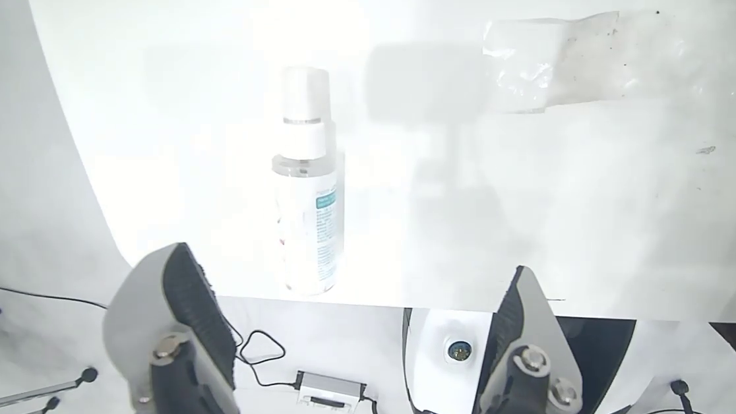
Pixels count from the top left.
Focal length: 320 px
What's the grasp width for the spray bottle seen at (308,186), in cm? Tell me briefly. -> To fit around the spray bottle seen at (308,186), the fingers should spread 4 cm.
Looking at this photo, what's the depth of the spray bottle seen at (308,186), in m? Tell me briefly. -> The camera sees the spray bottle seen at (308,186) at a depth of 0.18 m.
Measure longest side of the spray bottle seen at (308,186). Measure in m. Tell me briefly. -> The longest measurement of the spray bottle seen at (308,186) is around 0.14 m.
